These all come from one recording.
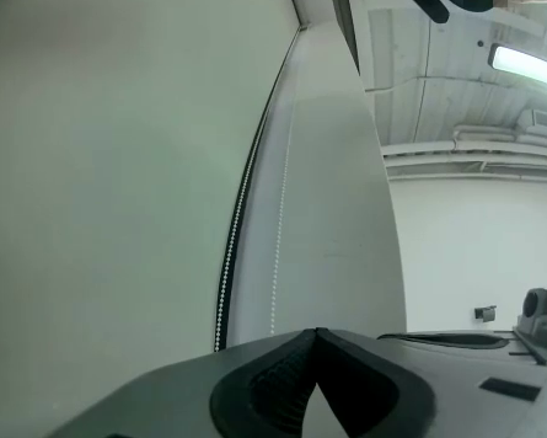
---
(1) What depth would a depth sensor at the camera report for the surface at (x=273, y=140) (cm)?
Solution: Depth: 35.7 centimetres.
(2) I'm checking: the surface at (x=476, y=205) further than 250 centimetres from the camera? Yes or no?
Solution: No.
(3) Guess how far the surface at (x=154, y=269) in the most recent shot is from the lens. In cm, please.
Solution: The camera is 14.6 centimetres from the surface at (x=154, y=269) in the most recent shot.
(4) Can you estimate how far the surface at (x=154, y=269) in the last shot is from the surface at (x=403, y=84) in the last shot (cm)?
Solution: About 186.0 centimetres apart.
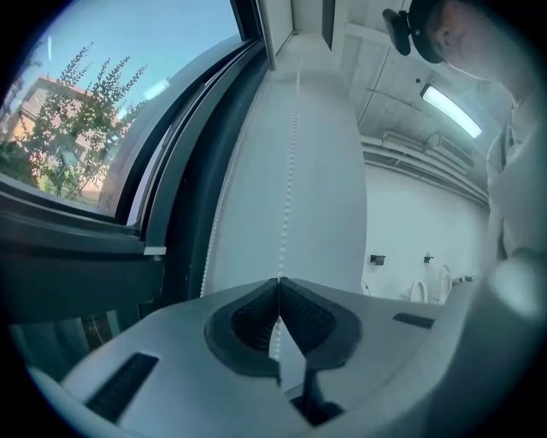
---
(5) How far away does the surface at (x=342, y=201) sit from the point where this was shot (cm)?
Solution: Depth: 16.5 centimetres.
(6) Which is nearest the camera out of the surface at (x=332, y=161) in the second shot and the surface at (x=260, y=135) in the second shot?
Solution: the surface at (x=332, y=161) in the second shot
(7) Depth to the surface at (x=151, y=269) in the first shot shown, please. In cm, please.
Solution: It's roughly 14.4 centimetres from the lens.
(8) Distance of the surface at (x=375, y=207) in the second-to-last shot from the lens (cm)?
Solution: 20.7 centimetres.
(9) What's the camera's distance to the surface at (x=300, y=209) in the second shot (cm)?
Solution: About 17.2 centimetres.
